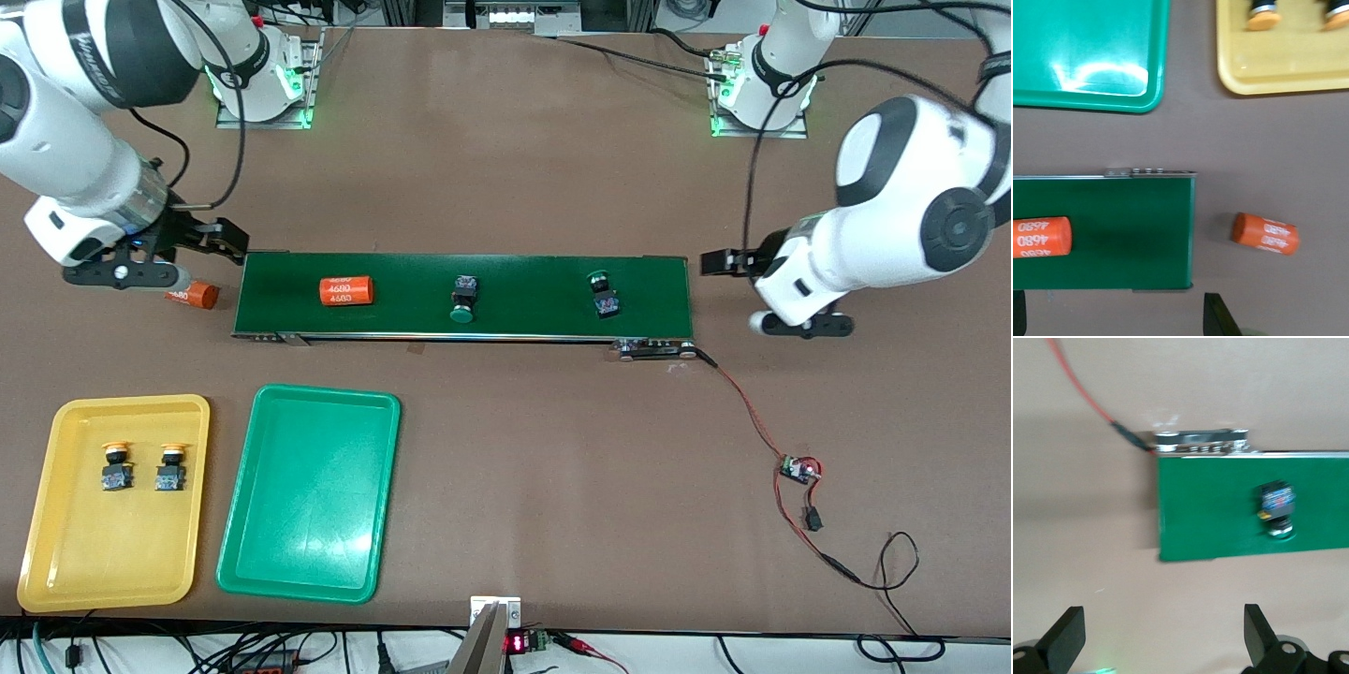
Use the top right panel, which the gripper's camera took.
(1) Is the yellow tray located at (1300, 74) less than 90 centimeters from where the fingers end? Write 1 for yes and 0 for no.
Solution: 1
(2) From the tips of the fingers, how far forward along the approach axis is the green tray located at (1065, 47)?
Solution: Around 0.264 meters to go.
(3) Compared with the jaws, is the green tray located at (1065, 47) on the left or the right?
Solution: Left, that's it.
